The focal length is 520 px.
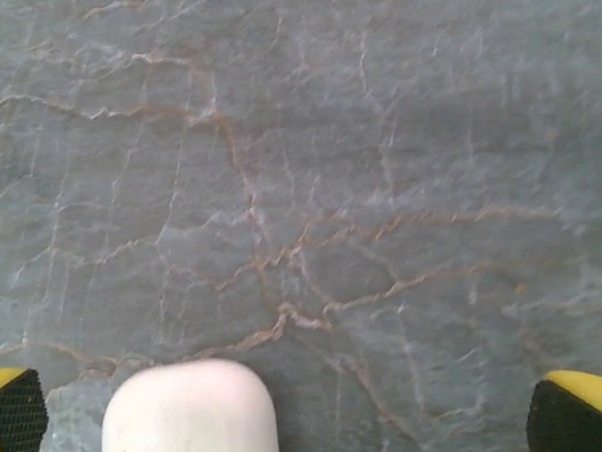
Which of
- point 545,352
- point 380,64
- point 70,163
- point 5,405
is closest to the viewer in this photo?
point 5,405

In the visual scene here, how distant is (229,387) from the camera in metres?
0.119

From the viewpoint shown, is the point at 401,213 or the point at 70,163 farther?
the point at 70,163

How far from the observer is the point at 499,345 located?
117 mm

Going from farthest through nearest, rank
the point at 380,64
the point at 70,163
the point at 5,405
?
the point at 70,163, the point at 380,64, the point at 5,405

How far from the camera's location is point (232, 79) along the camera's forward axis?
0.157 metres

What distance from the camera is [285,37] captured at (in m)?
0.154

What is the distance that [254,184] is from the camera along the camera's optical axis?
14.6cm

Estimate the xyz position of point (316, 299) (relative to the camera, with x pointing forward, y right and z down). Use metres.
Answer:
(0.133, 0.004, 0.018)

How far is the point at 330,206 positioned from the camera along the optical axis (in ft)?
0.450

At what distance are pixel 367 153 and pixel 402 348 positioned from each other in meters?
0.050

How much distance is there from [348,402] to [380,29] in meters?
0.099

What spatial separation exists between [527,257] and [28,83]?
0.179m

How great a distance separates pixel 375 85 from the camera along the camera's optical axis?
14.0cm

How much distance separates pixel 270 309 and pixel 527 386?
0.203ft

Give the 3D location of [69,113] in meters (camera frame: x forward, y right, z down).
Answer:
(0.178, -0.082, -0.040)

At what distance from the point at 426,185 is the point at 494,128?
21 millimetres

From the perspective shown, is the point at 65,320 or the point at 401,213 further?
the point at 65,320

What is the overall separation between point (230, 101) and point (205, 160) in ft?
0.065

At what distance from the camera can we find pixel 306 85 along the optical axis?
5.81 inches

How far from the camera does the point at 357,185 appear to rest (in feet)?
0.445

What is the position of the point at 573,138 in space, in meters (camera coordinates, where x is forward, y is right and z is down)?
(0.120, 0.062, -0.020)
